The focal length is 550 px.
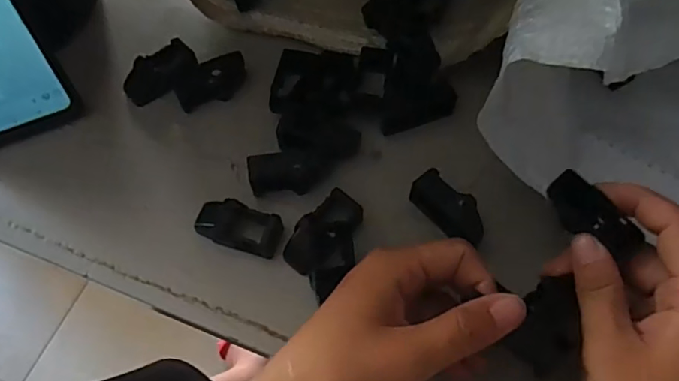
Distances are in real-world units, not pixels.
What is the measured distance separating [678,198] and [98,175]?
35.0 cm

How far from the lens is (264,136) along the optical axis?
0.355m

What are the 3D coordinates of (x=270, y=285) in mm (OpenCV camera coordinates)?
(-39, 53, 307)

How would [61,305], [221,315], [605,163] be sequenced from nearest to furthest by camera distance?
[221,315] → [605,163] → [61,305]

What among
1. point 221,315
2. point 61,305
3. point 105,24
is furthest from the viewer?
point 61,305

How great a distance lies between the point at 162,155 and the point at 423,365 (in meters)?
0.215

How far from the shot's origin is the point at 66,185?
13.26 inches

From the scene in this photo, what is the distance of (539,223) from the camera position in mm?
310

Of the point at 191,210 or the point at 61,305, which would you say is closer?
the point at 191,210

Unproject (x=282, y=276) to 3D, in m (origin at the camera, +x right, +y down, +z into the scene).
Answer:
(-0.032, 0.048, 0.309)

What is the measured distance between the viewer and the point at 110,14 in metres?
0.404

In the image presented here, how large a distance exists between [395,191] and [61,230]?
199mm

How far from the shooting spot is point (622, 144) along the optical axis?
0.342 meters

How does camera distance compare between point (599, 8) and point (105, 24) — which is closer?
point (599, 8)

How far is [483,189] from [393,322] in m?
0.130

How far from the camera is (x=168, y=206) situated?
0.329 metres

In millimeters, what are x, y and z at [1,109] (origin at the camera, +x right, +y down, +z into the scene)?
(-203, -49, 331)

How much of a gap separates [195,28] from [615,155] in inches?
11.63

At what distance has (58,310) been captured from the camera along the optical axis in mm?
866

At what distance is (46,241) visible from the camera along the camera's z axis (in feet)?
1.047

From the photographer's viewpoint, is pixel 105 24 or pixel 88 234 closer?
pixel 88 234

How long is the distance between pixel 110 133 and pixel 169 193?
6.2 centimetres

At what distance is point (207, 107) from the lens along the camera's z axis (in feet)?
1.188
